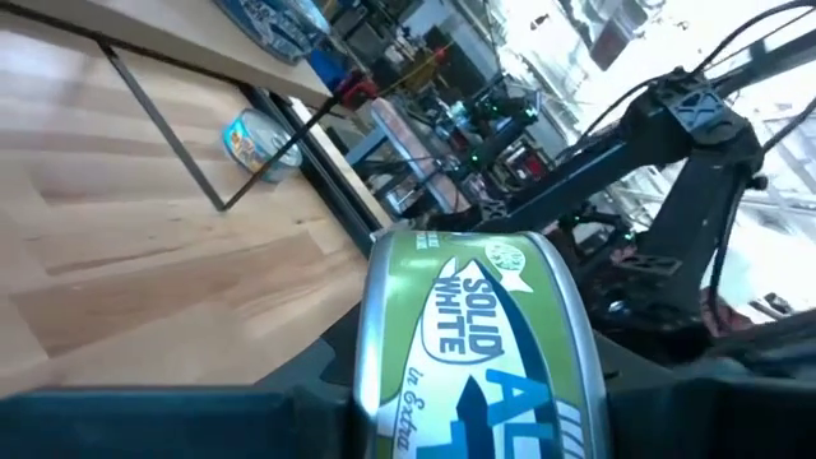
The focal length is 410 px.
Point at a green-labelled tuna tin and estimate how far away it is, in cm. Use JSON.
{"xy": [480, 376], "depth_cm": 6.5}
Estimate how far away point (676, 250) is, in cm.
31.2
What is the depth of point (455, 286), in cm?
7.8
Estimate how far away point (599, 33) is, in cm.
354.3
